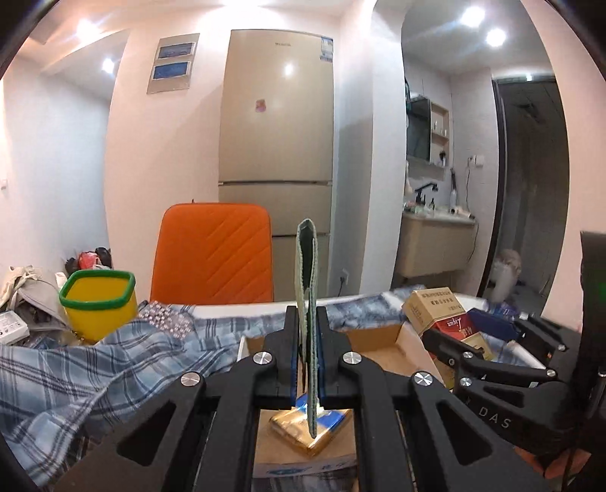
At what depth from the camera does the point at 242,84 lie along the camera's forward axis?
0.801 metres

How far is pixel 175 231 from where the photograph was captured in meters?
0.588

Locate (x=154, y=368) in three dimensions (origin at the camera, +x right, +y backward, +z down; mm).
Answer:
(-171, -206, 134)

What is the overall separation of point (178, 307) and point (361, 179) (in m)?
1.176

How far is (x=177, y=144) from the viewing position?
1219 mm

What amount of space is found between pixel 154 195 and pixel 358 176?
4.288 feet

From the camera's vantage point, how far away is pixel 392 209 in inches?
49.12

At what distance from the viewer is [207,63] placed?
3.536ft

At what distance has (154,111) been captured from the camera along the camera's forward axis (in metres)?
1.094

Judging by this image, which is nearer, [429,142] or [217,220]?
[217,220]

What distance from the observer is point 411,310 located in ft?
0.581

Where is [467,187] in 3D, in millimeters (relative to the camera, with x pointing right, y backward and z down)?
(1491, -1649, -584)

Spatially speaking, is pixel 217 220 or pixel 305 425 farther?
pixel 217 220

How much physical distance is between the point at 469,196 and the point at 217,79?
2.203 metres

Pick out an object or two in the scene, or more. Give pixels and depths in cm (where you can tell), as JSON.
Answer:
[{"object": "open cardboard box", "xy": [378, 340], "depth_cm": 32.0}, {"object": "green cloth", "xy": [308, 273]}]

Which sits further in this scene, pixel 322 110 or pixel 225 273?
pixel 322 110

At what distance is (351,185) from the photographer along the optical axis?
1388mm

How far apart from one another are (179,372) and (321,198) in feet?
3.109
